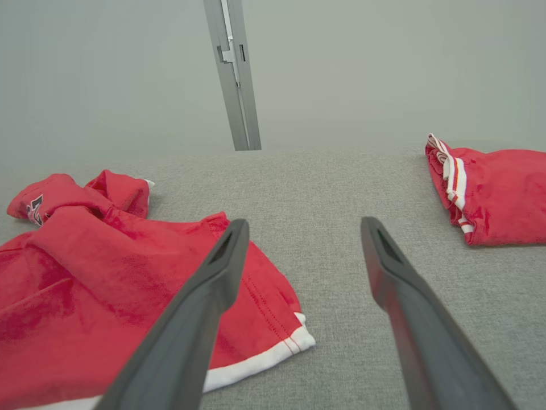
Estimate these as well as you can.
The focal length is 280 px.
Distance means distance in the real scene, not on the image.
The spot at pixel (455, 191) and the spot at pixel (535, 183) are 8.6cm apart.
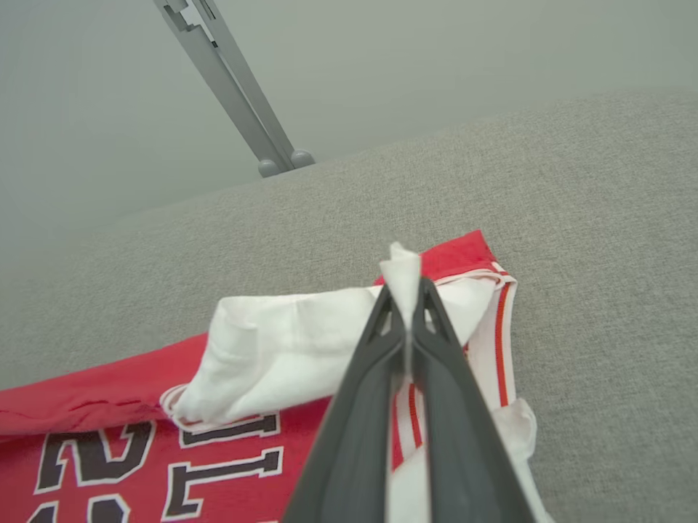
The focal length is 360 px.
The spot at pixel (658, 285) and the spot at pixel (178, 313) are 30.5cm apart.
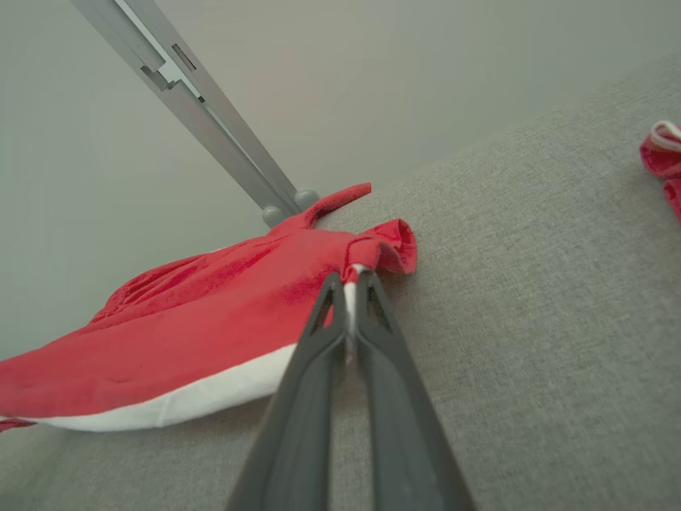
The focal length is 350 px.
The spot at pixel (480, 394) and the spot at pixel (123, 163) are 59.0cm apart.
